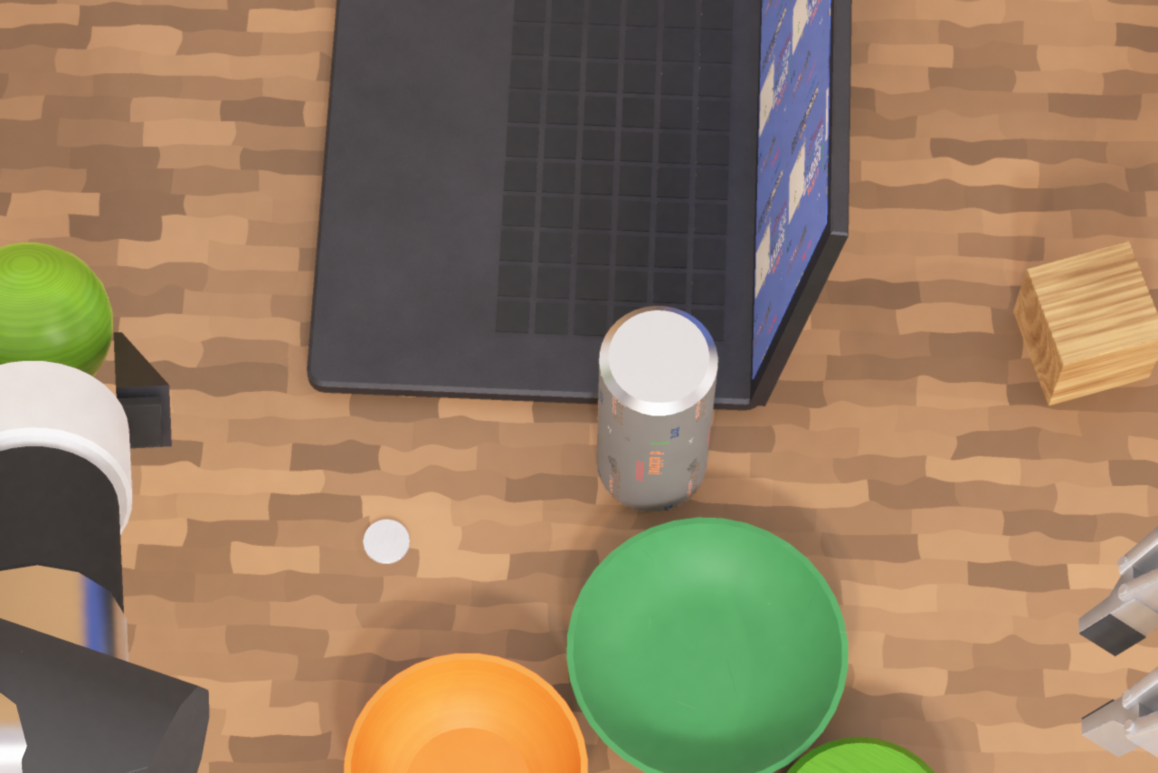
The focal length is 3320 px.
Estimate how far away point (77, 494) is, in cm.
134.2
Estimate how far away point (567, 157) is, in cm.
165.2
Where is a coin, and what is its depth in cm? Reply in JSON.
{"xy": [386, 541], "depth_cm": 158.6}
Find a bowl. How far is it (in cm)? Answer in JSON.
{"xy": [707, 649], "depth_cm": 156.5}
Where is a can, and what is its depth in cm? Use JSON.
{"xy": [655, 407], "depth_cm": 147.3}
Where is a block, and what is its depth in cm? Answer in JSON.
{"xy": [1087, 322], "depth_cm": 157.7}
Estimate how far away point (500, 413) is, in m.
1.614
